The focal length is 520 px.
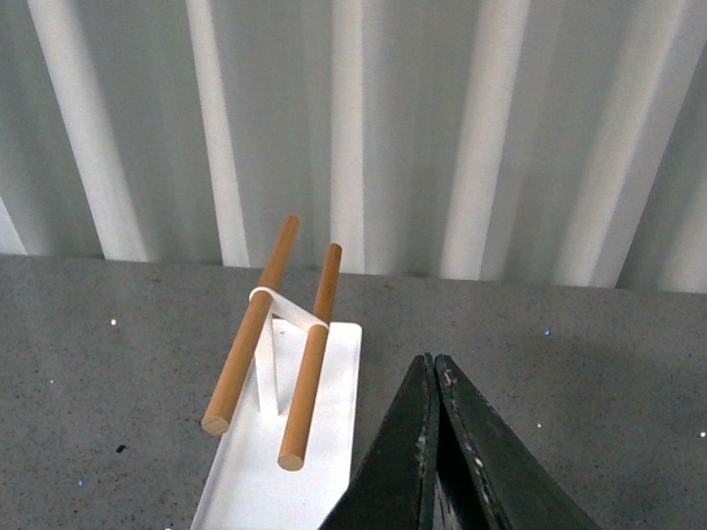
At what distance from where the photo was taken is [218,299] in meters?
0.62

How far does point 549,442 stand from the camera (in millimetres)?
442

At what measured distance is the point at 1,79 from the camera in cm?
59.1

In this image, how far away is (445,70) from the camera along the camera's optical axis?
55.3cm

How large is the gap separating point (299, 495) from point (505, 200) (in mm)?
401

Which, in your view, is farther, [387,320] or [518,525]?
[387,320]

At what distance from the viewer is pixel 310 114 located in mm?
595

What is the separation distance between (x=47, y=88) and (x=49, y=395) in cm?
34.9

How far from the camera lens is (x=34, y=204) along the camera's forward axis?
0.68m

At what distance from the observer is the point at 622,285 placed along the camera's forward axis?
0.71 meters

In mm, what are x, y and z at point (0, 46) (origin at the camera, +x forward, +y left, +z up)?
(574, 381, 237)

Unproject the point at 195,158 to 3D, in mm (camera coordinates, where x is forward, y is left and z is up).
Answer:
(639, 192, 129)

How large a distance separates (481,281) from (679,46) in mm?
332

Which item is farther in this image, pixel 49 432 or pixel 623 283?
pixel 623 283

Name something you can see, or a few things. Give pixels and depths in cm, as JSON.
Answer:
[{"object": "desktop", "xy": [637, 389], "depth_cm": 50.0}]

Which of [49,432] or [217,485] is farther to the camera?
[49,432]

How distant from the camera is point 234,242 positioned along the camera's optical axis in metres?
0.66

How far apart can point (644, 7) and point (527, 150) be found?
0.577 ft
